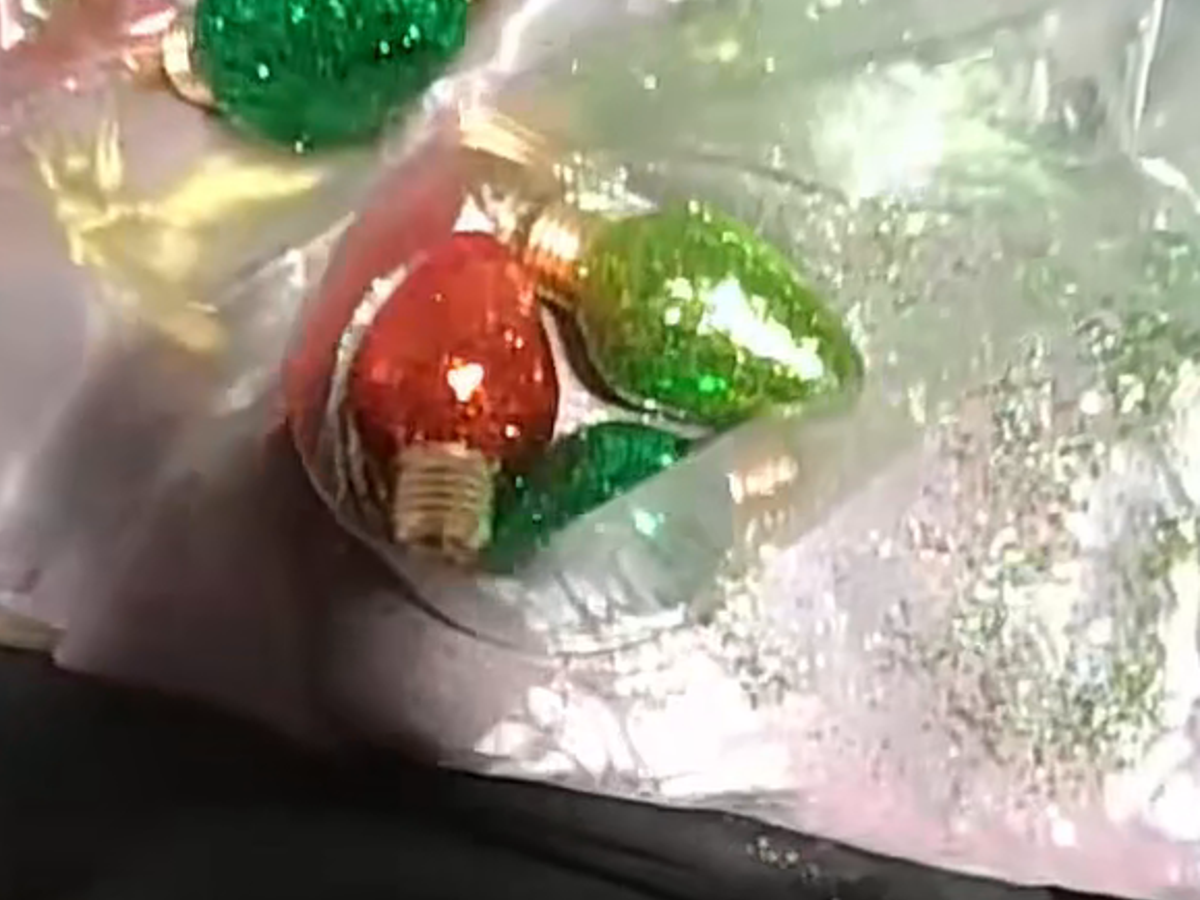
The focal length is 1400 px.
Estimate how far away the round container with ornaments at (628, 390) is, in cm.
36.6
